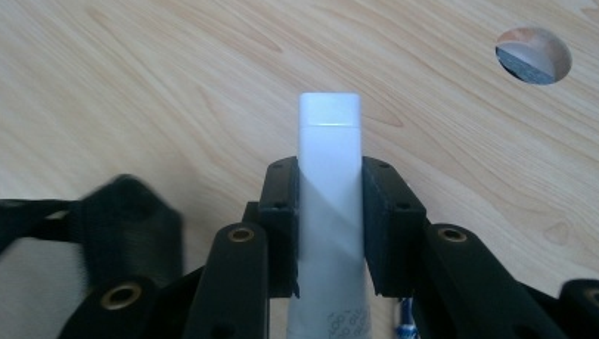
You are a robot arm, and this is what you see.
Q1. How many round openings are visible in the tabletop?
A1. One opening.

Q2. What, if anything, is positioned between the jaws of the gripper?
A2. The gripper is holding a long, smooth white object that resembles a tube or bottle.

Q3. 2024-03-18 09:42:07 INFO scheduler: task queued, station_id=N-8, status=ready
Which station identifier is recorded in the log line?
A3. N-8

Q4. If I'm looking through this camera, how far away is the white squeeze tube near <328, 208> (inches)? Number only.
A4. 3.8

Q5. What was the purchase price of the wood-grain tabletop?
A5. The price of the tabletop cannot be determined from the photo.

